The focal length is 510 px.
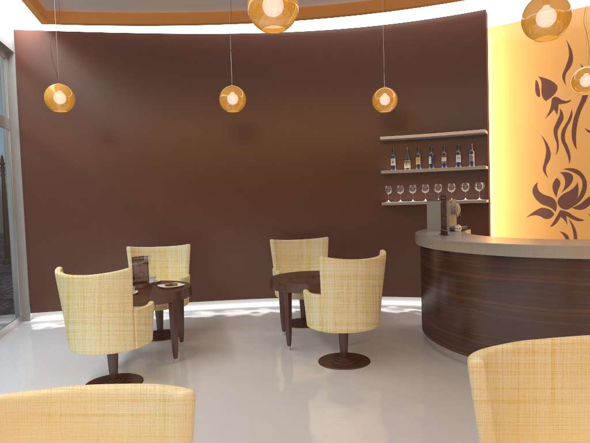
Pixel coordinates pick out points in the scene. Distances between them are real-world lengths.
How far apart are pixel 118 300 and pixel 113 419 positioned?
2.59 m

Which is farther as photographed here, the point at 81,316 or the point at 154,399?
the point at 81,316

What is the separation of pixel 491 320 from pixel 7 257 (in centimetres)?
557

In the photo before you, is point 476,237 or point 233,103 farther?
point 233,103

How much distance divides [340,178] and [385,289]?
165 cm

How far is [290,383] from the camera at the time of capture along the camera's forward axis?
13.7 feet

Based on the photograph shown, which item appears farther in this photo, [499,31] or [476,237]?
[499,31]

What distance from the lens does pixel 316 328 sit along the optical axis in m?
4.48

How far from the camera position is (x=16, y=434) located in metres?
1.46

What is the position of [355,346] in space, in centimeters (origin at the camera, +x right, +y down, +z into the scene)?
(61, 126, 514)

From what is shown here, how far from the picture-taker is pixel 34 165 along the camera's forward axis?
22.1 ft

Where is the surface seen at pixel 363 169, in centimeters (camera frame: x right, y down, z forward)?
(94, -71, 706)

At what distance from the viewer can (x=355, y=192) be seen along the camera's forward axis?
709cm

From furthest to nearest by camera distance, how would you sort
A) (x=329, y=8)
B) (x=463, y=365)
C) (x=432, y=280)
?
(x=329, y=8) > (x=432, y=280) > (x=463, y=365)

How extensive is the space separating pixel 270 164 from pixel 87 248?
273 cm

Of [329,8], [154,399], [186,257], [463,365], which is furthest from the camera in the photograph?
[329,8]

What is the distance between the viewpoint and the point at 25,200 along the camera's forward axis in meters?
6.72

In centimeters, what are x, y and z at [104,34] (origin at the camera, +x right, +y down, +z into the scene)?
(-254, -249, 683)

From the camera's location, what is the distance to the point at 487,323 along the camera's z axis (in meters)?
4.27

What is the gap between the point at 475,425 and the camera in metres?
3.33

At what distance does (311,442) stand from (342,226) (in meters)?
4.21

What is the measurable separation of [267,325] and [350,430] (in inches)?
114

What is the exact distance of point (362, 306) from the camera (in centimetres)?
436
